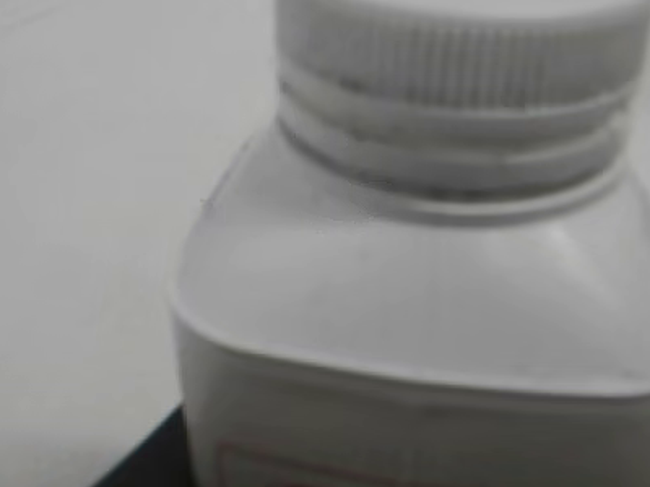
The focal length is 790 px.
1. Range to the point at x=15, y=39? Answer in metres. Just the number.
0.390
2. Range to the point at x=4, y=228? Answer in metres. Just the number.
0.277
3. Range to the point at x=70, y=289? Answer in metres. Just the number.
0.254
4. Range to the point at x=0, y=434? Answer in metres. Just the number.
0.210
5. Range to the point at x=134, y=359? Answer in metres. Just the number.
0.232
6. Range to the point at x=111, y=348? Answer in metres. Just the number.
0.235
